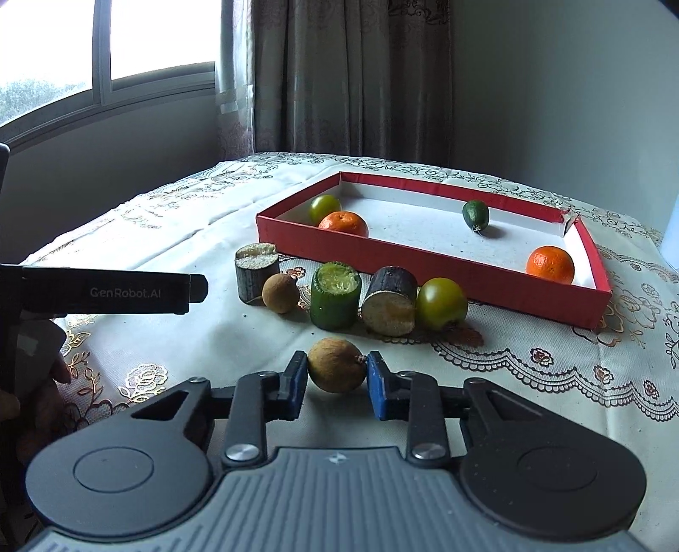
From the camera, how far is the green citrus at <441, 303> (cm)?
18.6 cm.

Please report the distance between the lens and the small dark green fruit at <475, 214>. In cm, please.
31.4 cm.

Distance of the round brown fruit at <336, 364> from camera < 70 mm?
No.

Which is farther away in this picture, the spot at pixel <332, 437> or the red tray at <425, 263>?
The red tray at <425, 263>.

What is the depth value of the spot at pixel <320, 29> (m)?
0.690 m.

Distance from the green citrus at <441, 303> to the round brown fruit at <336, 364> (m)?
0.089 m.

